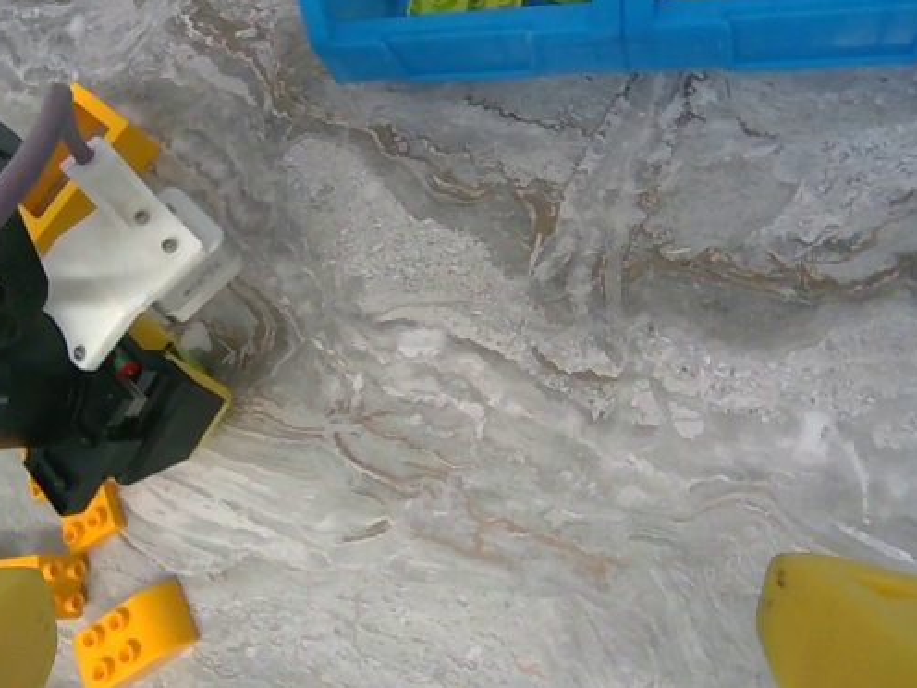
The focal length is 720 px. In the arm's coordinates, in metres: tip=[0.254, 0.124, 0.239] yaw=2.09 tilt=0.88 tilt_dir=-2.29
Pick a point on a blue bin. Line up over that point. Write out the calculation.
Blue bin: at (903, 0)
Spot straight below the gripper: (612, 598)
Gap right in the picture ≈ 0.135 m
Gap up in the picture ≈ 0.202 m
Picture right, in the arm's axes = (cos(yaw), sin(yaw)) = (cos(2.09), sin(2.09)) = (-0.496, 0.868)
Picture up, in the arm's axes = (-sin(yaw), cos(yaw)) = (-0.868, -0.496)
Move = gap right · picture right + gap up · picture up = 0.135 · (-0.496, 0.868) + 0.202 · (-0.868, -0.496) = (-0.242, 0.017) m
Target = tip + move = (0.254, 0.124) + (-0.242, 0.017) = (0.012, 0.141) m
Distance to move = √((-0.242)² + 0.017²) = 0.243 m
Lined up to begin with (within 0.02 m)? 0.243 ≥ 0.02, so no
